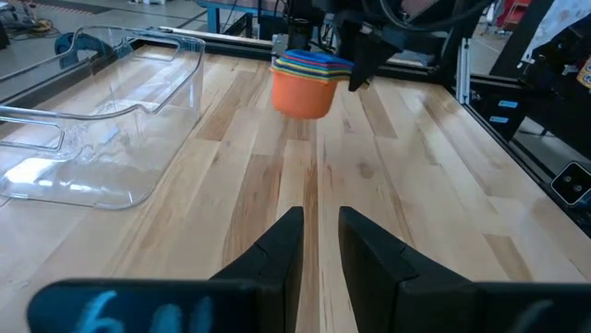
Which object has the greater depth, the spot at pixel 94,184 or the spot at pixel 82,100?
The spot at pixel 82,100

At what distance from the camera does the spot at pixel 543,195 appear? In inches, please. Round it.
Approximately 16 inches

Could you estimate how far the spot at pixel 211,260 is from the camera? In inches, please. Round it.
Approximately 10 inches

How far back from the lens is the spot at pixel 484,265? In inches, please. Round it.
Approximately 11 inches

Please tell me the depth of the spot at pixel 113,208 as seen from the camera. In inches, please. Round it.
Approximately 12 inches

Give me the direct distance from the spot at pixel 289,270 to the spot at pixel 82,100. In inches, please. Round it.
Approximately 21 inches

Compute the norm of the vector from the spot at pixel 94,184 to the spot at pixel 113,208. In inches, please. Round it.
Approximately 2 inches

